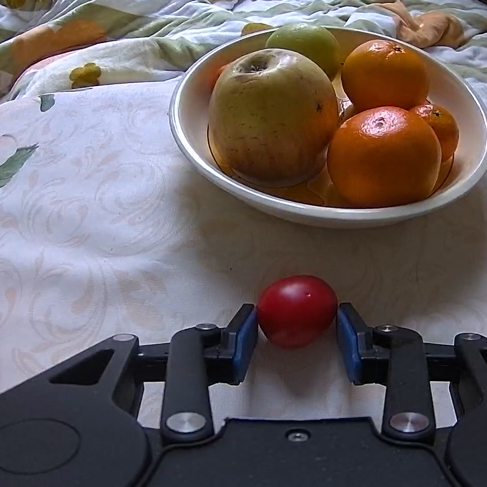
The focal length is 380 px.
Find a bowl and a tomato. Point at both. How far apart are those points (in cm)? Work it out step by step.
Bowl: at (450, 92), depth ≈ 23.4 cm
Tomato: at (298, 307), depth ≈ 13.7 cm
Difference in the image plane ≈ 16.1 cm
Depth difference = 23.4 − 13.7 = 9.7 cm
Total distance = √(difference in the image plane² + depth difference²) = √(16.1² + 9.7²) = 18.8 cm
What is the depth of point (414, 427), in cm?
6.0
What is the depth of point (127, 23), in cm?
67.7
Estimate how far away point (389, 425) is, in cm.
6.1
